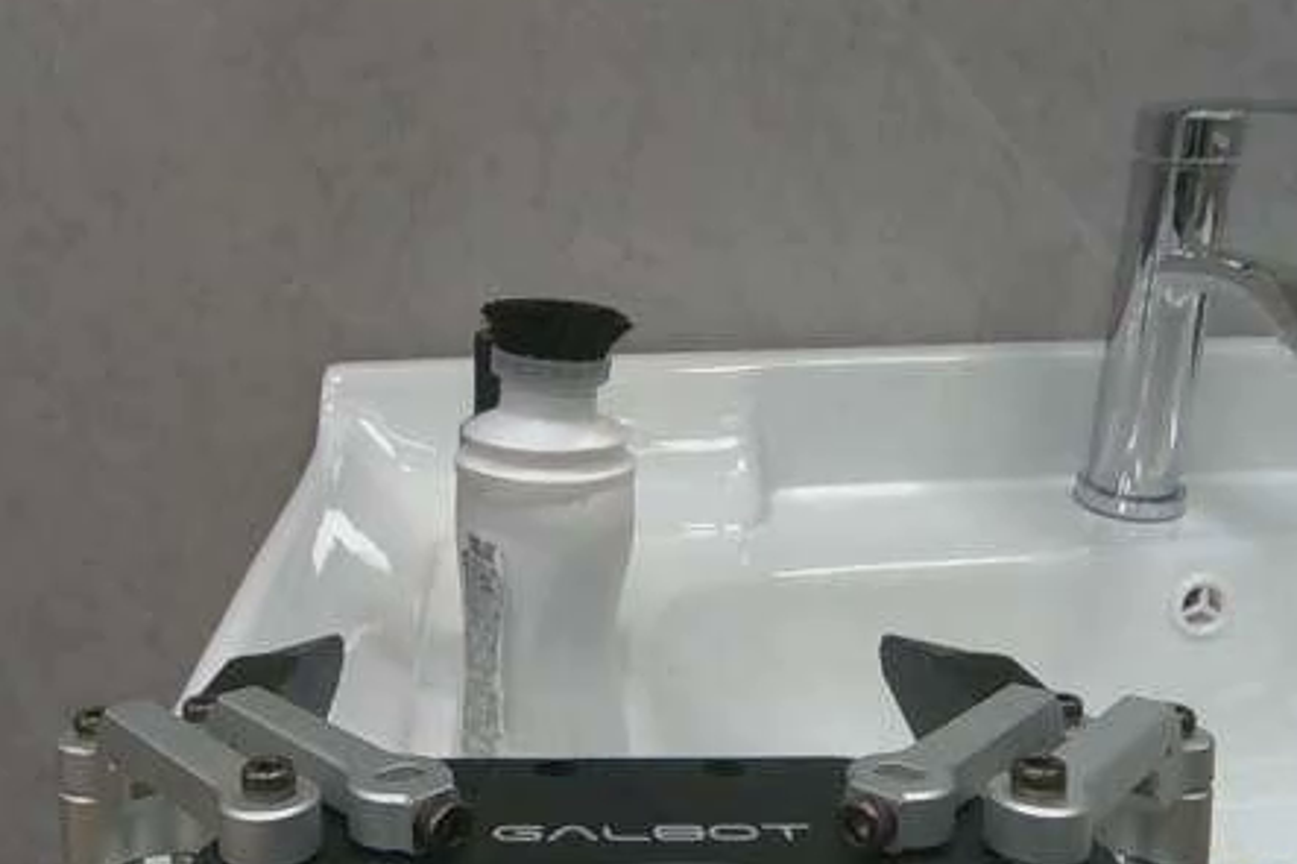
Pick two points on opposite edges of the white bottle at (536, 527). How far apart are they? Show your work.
Physical size ≈ 3.9 cm
Edge pixels: (458, 527), (633, 527)
Size in the image = 633 - 458 = 175 px
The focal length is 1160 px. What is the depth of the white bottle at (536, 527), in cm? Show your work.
Depth = focal length × physical size / size in the image = 1160 × 3.9 / 175 = 25.9 cm
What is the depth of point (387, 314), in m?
0.606
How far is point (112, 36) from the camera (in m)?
0.571
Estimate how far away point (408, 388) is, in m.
0.582
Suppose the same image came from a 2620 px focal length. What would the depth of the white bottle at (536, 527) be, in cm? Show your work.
Depth = focal length × physical size / size in the image = 2620 × 3.9 / 175 = 58.4 cm
